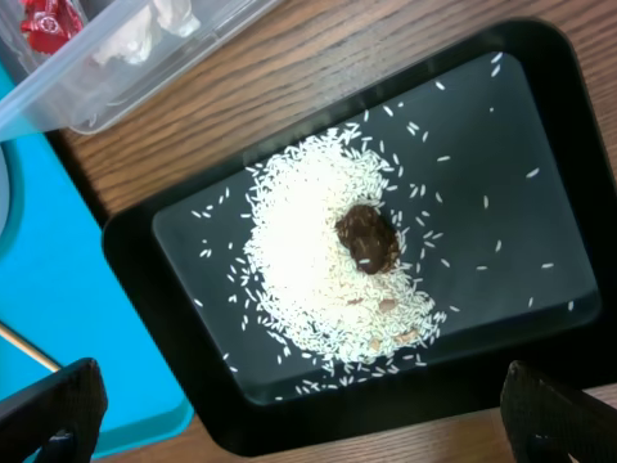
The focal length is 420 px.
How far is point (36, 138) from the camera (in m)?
0.290
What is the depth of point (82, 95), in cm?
21.3
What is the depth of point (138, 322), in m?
0.320
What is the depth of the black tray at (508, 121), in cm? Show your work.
True size: about 27.1 cm
Edge pixels: (150, 331), (614, 185)
Size in pixels = sqrt((614 - 150)^2 + (331 - 185)^2) = 486 px
Depth = focal length * true size / size in pixels = 420 * 27.1 / 486 = 23.4 cm
